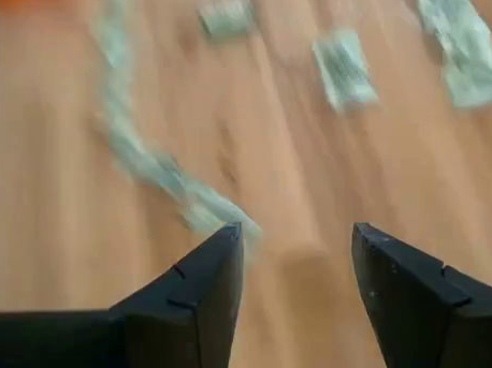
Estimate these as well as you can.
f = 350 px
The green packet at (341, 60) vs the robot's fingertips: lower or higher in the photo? Higher.
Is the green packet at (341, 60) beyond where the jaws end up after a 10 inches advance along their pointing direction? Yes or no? No.
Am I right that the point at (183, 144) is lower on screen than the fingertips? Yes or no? No.
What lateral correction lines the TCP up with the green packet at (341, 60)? Right 4.2 centimetres.
